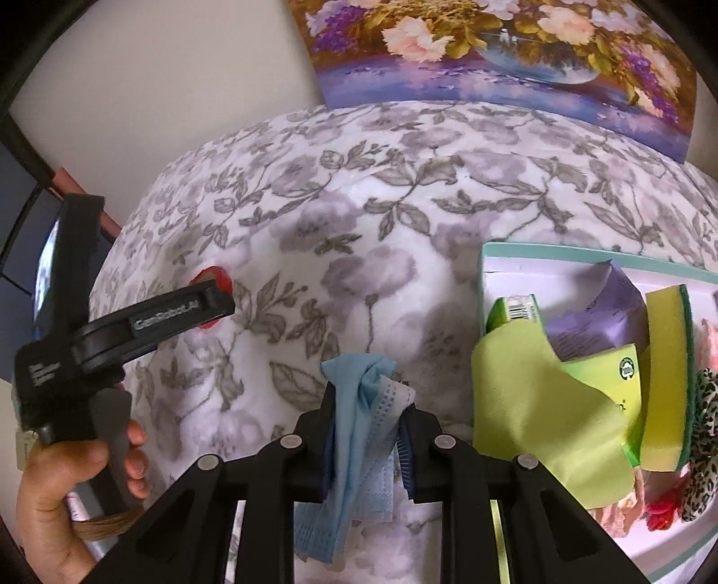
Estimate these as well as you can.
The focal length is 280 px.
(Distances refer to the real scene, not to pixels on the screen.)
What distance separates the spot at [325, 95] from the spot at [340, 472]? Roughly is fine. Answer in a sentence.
The distance from the spot at [325, 95] to the spot at [340, 472] is 0.46 m.
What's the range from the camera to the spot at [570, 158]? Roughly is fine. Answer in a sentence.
The camera is separated from the spot at [570, 158] by 0.19 m.
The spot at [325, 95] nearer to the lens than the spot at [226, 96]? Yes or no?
yes
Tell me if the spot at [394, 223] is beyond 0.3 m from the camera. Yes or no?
no
